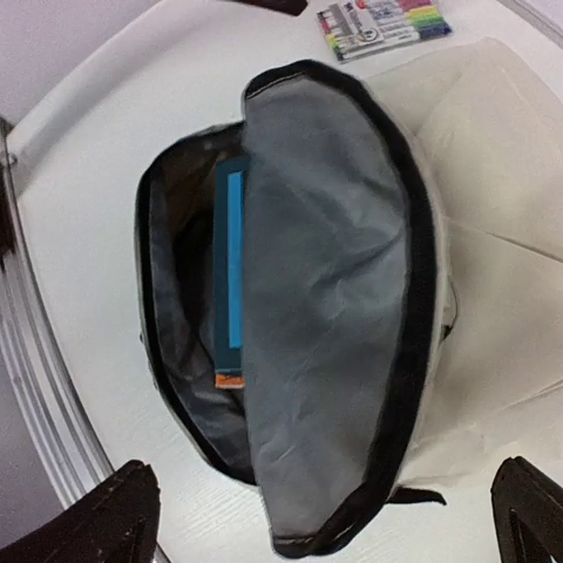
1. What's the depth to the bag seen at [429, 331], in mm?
140 millimetres.
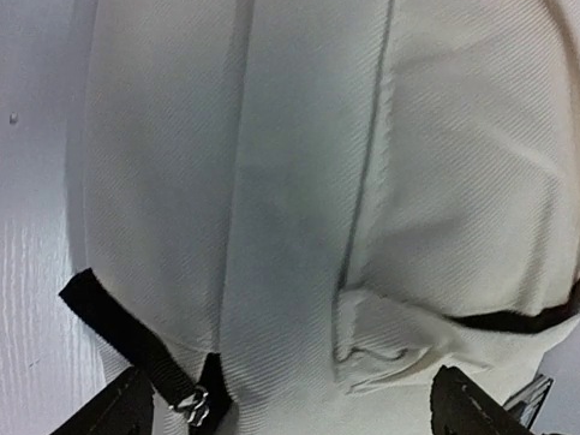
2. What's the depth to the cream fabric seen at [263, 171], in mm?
103 millimetres.
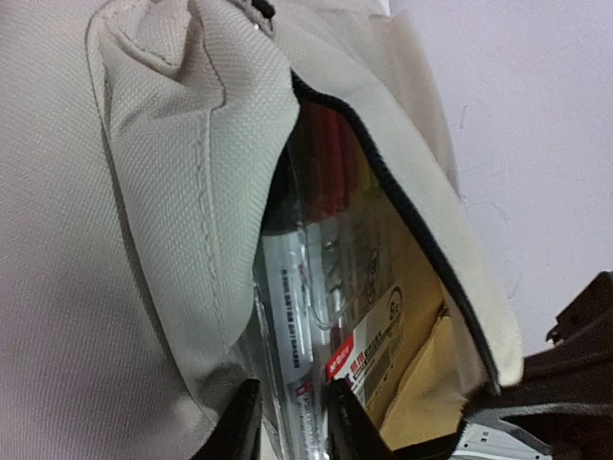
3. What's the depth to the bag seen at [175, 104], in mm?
74 millimetres.
